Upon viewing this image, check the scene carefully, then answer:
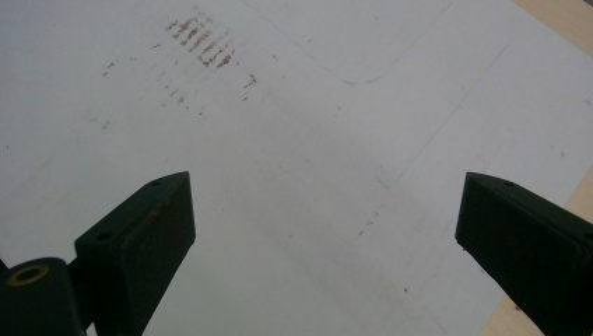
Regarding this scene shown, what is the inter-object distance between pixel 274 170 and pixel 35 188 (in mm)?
196

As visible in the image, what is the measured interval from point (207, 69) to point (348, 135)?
0.14 m

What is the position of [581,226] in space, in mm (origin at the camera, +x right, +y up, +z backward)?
(62, -12, -65)

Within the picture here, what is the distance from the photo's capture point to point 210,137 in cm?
26.6

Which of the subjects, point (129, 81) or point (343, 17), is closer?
point (129, 81)

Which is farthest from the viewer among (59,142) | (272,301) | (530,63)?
(530,63)

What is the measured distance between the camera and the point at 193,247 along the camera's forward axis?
0.24m

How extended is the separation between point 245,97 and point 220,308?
0.18 metres

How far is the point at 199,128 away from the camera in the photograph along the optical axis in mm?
268

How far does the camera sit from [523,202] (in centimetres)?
7.4

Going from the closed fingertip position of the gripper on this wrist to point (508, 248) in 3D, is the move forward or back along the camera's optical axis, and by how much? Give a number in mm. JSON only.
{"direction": "back", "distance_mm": 35}

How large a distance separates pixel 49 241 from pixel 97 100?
0.408ft

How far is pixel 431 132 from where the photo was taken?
0.909 ft

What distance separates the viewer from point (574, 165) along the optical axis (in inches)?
10.87

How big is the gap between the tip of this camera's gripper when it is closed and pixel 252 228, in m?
0.15

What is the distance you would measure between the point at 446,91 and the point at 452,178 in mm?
86

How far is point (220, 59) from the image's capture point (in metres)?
0.29

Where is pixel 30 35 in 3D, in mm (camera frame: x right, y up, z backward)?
(-250, 125, -284)

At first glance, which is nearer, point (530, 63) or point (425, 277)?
point (425, 277)

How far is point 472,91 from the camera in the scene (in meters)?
0.29

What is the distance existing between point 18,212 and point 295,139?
9.11 inches

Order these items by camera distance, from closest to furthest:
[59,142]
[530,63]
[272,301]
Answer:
[272,301], [59,142], [530,63]

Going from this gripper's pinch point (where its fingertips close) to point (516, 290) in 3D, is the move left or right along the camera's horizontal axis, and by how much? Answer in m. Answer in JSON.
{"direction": "right", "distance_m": 0.046}

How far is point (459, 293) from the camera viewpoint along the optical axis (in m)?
0.24

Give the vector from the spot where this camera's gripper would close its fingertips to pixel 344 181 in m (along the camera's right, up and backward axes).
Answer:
(0.033, -0.002, -0.149)

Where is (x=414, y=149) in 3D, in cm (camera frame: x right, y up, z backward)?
(10.7, 1.8, -27.2)

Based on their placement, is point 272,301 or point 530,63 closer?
point 272,301
